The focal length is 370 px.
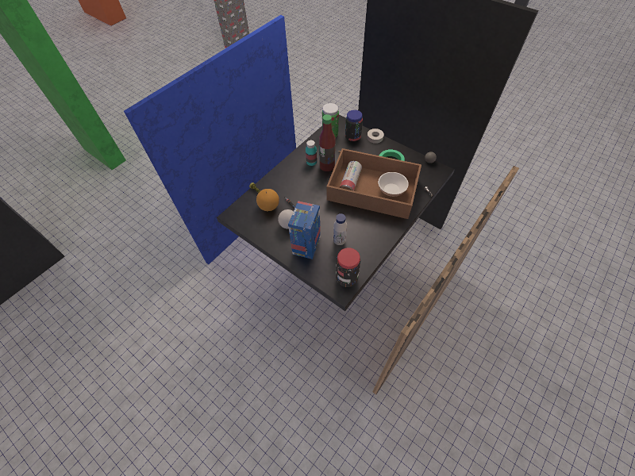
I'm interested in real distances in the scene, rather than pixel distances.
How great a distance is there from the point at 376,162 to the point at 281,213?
42.5cm

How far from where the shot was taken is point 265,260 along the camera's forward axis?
1944mm

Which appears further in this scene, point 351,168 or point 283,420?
point 283,420

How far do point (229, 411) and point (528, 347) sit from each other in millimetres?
1338

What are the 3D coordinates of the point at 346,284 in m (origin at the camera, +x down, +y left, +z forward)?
(0.143, -0.089, 1.139)

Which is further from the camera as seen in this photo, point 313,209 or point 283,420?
point 283,420

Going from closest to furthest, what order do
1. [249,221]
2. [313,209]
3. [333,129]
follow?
[313,209]
[249,221]
[333,129]

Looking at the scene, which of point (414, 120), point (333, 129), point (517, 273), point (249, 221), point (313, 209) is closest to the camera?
point (313, 209)

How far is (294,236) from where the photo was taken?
1.14 m

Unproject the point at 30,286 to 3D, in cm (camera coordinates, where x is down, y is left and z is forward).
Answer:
(24.9, 146.4, 188.8)

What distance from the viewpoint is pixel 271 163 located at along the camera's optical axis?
1922mm

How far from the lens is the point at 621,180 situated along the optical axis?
2.20 meters

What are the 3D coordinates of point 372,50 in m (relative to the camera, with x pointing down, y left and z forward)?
(-0.779, -0.229, 1.535)

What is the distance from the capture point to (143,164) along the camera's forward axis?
235.9cm

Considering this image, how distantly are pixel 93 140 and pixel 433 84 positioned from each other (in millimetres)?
1880

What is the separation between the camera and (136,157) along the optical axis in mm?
2396

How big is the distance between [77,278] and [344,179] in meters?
1.51

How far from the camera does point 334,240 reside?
4.084 feet

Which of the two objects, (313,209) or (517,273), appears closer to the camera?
(313,209)

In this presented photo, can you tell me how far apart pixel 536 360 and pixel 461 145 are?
39.31 inches

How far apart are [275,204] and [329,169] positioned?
0.912 ft

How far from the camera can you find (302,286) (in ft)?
6.08

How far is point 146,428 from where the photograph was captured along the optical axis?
4.969ft
